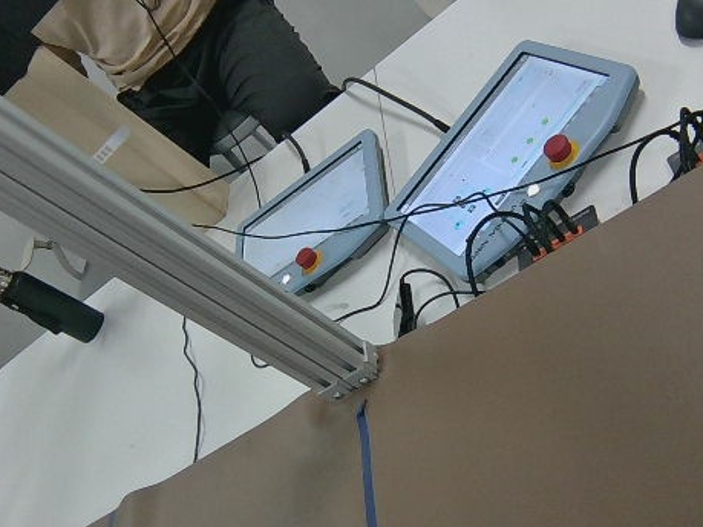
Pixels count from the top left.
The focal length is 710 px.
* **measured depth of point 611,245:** 22 in
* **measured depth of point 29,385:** 61 in
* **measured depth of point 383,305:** 35 in
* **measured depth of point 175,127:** 64 in
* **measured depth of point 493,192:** 32 in
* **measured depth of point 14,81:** 45 in
